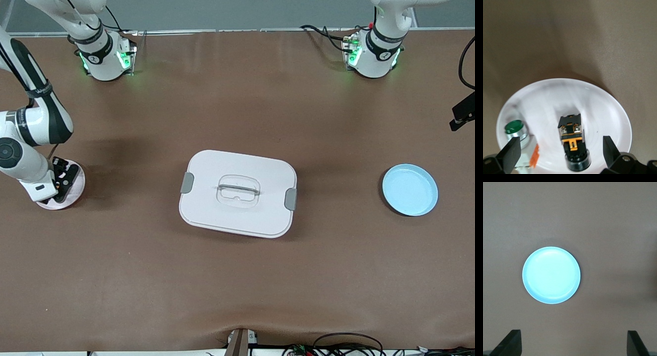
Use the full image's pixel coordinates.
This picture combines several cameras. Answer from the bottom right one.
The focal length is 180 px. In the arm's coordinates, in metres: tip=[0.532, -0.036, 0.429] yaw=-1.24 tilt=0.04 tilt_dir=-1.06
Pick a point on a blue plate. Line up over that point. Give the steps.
Blue plate: pixel (552, 275)
Where the gripper would land: (576, 281)
Error right in the image ≈ -0.080 m
Error up in the image ≈ 0.022 m
Image right, in the arm's axes = (cos(yaw), sin(yaw)) = (cos(-1.24), sin(-1.24)) = (0.325, -0.946)
Image up, in the arm's axes = (-sin(yaw), cos(yaw)) = (0.946, 0.325)
Move = error right · image right + error up · image up = -0.080 · (0.325, -0.946) + 0.022 · (0.946, 0.325) = (-0.005, 0.083) m
Goal = tip + move = (0.532, -0.036) + (-0.005, 0.083) = (0.527, 0.047) m
Distance to move = √((-0.005)² + 0.083²) = 0.083 m
Lined up already (within 0.02 m)? 0.083 ≥ 0.02, so no
